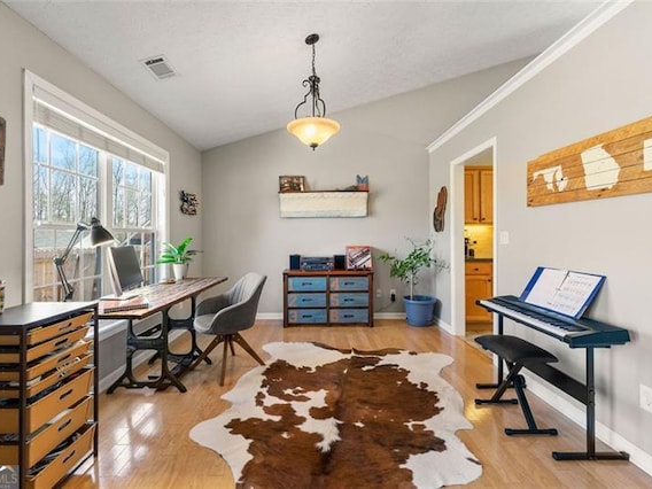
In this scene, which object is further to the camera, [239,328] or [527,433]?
[239,328]

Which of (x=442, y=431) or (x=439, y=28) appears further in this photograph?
(x=439, y=28)

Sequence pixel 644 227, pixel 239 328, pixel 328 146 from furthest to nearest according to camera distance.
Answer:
pixel 328 146
pixel 239 328
pixel 644 227

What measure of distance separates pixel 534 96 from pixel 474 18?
123 cm

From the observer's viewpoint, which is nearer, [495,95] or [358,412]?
[358,412]

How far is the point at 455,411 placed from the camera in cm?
242

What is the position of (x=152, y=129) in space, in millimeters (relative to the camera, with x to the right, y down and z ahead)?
(-1851, -1223, 3600)

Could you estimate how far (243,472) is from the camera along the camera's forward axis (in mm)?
1749

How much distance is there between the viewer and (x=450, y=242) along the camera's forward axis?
14.4 feet

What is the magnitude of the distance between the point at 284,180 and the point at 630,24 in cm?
388

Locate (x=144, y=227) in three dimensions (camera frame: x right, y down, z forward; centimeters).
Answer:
(-197, -18, 366)

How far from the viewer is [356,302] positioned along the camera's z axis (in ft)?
15.6

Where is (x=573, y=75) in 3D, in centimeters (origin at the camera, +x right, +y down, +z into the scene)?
(162, -111, 233)

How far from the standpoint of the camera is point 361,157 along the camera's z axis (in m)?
5.15

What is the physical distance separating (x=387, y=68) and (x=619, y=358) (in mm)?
3554

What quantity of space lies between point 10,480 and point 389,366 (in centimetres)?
266

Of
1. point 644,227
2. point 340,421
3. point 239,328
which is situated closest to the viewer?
point 644,227

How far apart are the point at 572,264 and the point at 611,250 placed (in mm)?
318

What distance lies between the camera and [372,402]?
2528mm

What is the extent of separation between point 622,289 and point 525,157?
1.27 meters

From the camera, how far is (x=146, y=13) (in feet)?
7.14

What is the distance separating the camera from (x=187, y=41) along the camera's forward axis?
101 inches

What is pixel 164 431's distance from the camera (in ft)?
7.04
